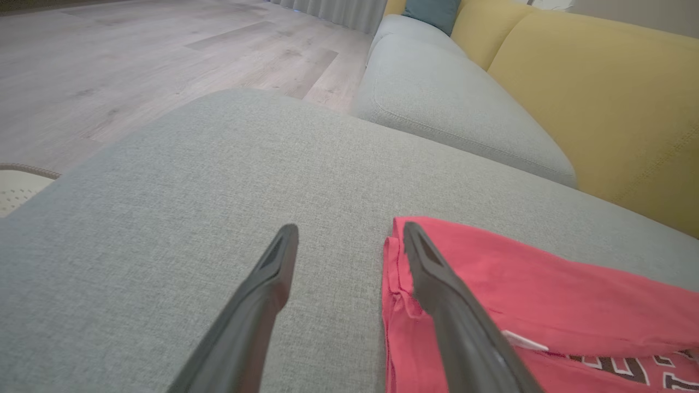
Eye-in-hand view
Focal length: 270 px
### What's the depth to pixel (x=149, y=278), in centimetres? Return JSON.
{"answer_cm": 16.1}

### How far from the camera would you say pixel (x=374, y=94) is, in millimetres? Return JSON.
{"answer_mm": 639}

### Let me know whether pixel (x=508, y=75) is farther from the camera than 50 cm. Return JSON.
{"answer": true}

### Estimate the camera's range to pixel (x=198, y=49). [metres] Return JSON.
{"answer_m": 1.435}

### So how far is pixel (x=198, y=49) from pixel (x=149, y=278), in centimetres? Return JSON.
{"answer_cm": 172.4}

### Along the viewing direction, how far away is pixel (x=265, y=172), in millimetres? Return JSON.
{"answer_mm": 253}

